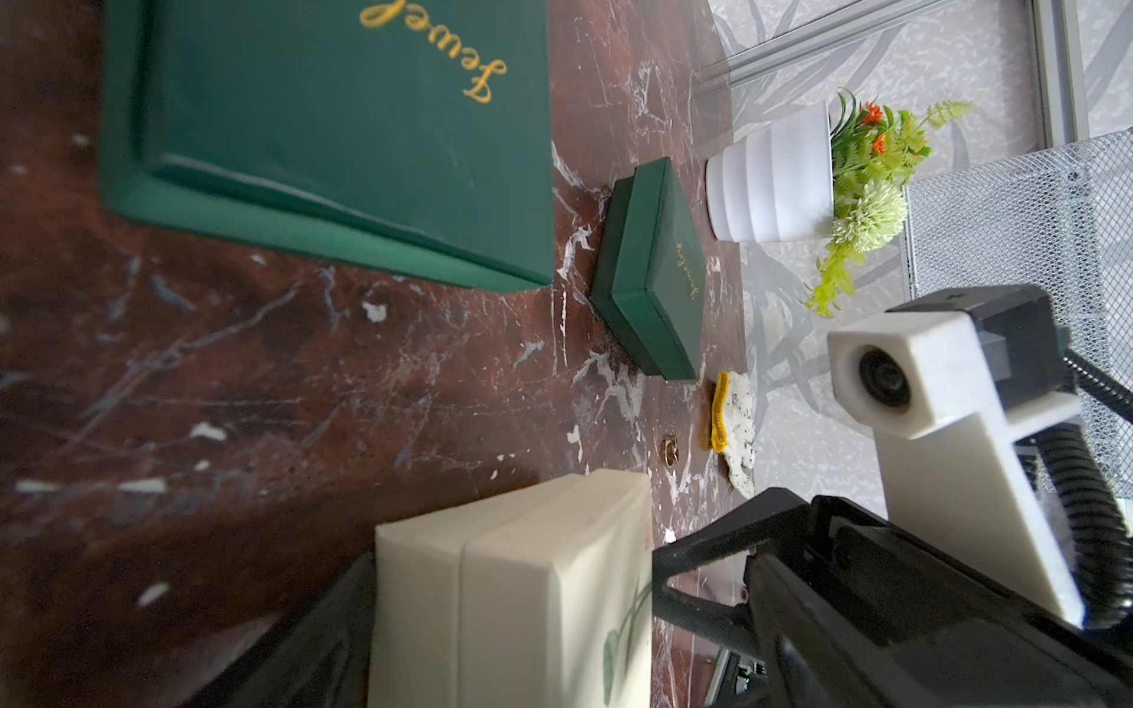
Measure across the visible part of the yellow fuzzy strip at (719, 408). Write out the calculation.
Actual span: about 7.8 cm
Opposite edges: (718, 452), (721, 371)
Apparent span = sqrt((721 - 718)^2 + (452 - 371)^2) = 81 px
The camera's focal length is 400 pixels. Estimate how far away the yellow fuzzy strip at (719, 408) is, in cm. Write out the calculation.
Depth = focal length * actual span / apparent span = 400 * 7.8 / 81 = 38.5 cm
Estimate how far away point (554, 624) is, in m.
0.074
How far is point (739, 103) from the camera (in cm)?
68.3
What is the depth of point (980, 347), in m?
0.106
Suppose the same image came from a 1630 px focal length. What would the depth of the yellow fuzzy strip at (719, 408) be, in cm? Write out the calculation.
Depth = focal length * actual span / apparent span = 1630 * 7.8 / 81 = 157.0 cm
